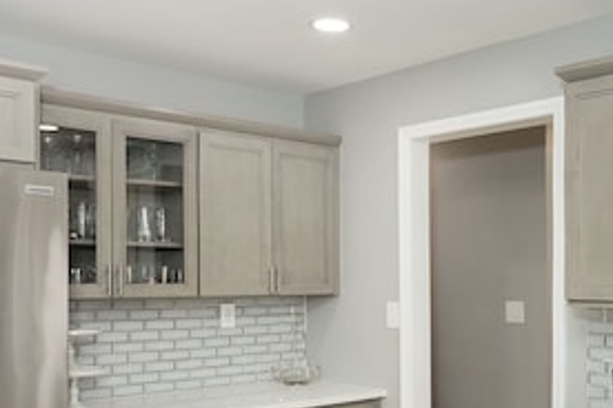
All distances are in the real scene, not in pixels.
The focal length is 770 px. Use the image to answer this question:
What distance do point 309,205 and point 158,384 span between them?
1216mm

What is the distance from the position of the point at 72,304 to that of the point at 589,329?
91.1 inches

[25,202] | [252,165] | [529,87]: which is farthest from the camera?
[252,165]

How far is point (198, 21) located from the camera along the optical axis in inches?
131

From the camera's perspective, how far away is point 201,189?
3.80 metres

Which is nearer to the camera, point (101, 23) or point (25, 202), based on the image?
point (25, 202)

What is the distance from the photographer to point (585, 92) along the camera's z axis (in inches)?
108

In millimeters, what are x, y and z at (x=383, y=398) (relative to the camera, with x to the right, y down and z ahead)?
(398, 1012, 3884)

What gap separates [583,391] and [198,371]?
1.99 metres

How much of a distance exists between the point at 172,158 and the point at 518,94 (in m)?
1.64

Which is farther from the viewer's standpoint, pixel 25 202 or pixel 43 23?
pixel 43 23

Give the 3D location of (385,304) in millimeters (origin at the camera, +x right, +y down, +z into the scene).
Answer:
(417, 533, 3971)

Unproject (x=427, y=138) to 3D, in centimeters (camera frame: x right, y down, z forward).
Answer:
(62, -32, 388)

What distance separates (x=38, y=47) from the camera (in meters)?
3.68

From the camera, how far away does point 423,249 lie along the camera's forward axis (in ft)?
12.9

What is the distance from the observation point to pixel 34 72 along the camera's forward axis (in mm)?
3032

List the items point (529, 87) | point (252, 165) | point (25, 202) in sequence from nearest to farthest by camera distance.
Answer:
point (25, 202) → point (529, 87) → point (252, 165)

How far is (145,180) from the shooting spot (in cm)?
371

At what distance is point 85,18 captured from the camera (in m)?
3.34

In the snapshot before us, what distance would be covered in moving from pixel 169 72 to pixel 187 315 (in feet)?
4.03

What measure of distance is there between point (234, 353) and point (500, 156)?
2107 mm

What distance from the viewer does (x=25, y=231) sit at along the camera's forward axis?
105 inches
